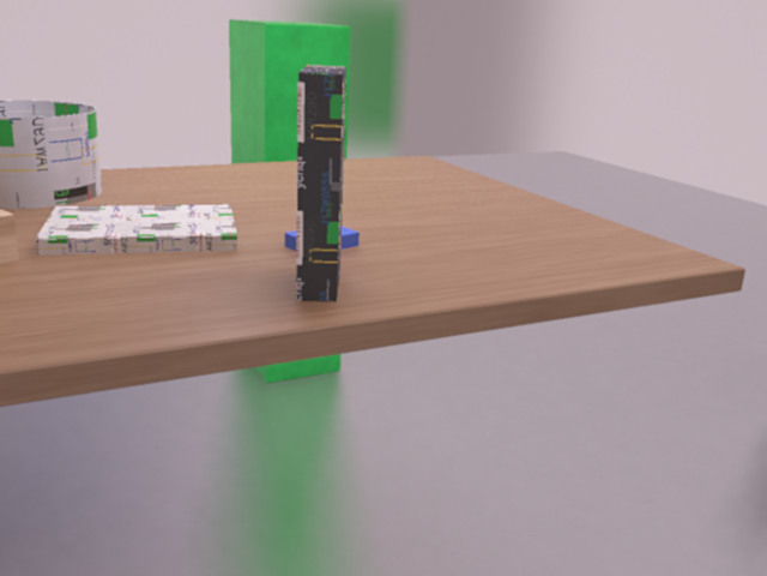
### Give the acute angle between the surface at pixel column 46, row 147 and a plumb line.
~0°

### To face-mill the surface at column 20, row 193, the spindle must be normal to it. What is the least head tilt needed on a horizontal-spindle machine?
~0°

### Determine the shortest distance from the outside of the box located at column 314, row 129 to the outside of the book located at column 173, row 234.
~10.3 centimeters

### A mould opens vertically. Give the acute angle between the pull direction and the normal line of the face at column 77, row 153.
~90°

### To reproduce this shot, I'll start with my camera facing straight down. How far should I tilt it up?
~71°

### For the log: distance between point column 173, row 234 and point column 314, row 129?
~26.7 centimeters

